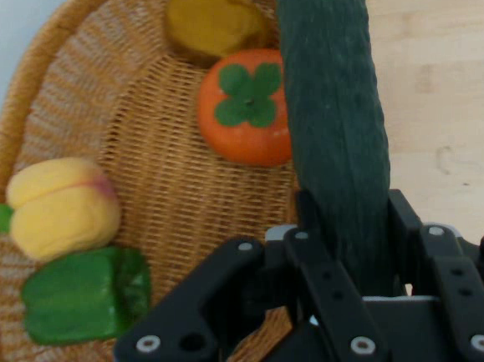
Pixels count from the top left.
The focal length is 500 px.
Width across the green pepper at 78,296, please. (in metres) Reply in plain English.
The green pepper at 78,296 is roughly 0.060 metres across.
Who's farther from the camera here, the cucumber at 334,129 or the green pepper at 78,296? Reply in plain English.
Measured from the camera, the farther of the cucumber at 334,129 and the green pepper at 78,296 is the green pepper.
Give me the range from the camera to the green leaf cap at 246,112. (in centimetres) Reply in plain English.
Looking through the camera, the green leaf cap at 246,112 is about 34.5 centimetres away.
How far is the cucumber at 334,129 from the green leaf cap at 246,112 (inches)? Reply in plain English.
The direct distance between the cucumber at 334,129 and the green leaf cap at 246,112 works out to 6.8 inches.
